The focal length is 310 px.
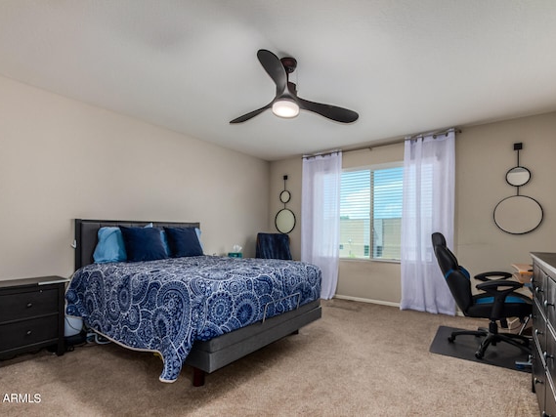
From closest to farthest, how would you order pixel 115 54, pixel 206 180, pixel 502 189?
1. pixel 115 54
2. pixel 502 189
3. pixel 206 180

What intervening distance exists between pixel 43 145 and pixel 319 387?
346 cm

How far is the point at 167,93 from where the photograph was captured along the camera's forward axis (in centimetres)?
322

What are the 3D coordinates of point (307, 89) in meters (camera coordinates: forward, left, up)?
(3.07, -0.30, 1.19)

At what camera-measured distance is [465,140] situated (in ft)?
13.5

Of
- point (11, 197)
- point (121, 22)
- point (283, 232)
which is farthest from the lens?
point (283, 232)

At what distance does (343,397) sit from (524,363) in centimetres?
165

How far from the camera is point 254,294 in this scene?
97.3 inches

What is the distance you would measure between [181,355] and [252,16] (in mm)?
2272

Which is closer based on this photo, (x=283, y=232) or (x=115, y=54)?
(x=115, y=54)

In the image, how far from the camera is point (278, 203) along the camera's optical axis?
20.0 ft

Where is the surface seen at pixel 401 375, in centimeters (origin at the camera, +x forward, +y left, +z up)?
(245, -99, -134)

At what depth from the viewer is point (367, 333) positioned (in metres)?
3.45

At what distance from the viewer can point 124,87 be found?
10.2 feet

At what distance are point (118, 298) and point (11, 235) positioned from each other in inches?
52.8

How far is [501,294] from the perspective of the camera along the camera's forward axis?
8.72 ft

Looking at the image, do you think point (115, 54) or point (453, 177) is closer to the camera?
point (115, 54)

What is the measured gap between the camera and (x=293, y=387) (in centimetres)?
228

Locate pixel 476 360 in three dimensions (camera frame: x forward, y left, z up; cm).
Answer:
(268, -176, -135)

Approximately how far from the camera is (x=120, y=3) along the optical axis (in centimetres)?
194

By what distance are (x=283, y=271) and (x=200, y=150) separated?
2.77m

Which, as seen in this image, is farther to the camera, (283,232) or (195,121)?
(283,232)

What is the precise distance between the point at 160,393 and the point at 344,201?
3.97 m
